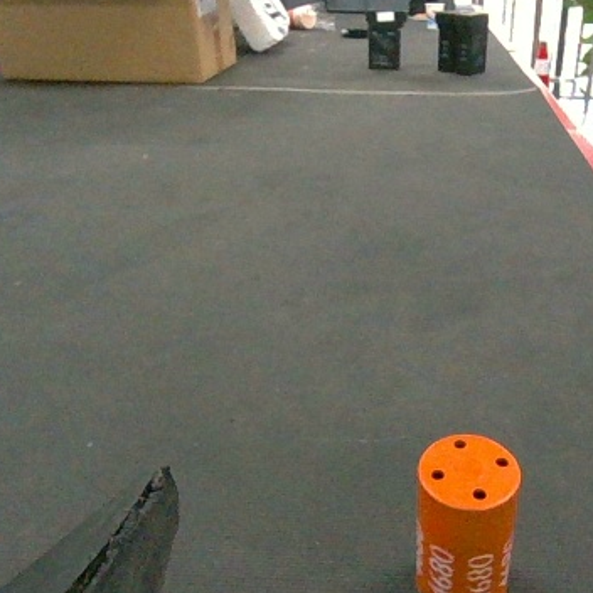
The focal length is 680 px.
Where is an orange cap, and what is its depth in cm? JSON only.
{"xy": [465, 528], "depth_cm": 27.5}
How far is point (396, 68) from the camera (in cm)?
161.3
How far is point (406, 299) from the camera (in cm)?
59.4
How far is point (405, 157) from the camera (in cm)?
97.5
